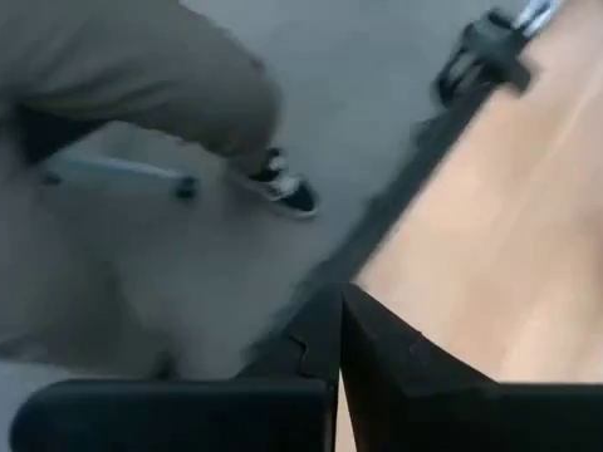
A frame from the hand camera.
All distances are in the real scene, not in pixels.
(1) Can you measure the point at (412, 362) to the point at (264, 33)?
Solution: 140.3 cm
(2) Can you measure the point at (214, 260) to the point at (201, 204)?
Solution: 15.9 cm
(3) Can you measure the point at (366, 34) to the point at (445, 337)?
Solution: 131.7 cm
(4) The point at (412, 362) closer than the point at (366, 34)?
Solution: Yep
(5) Find the depth of the point at (214, 260).
Solution: 105.6 cm
(6) How far does the camera sit from the point at (201, 204)?
Solution: 109.7 cm
(7) What is the depth value of the point at (190, 332)?
Solution: 99.5 cm
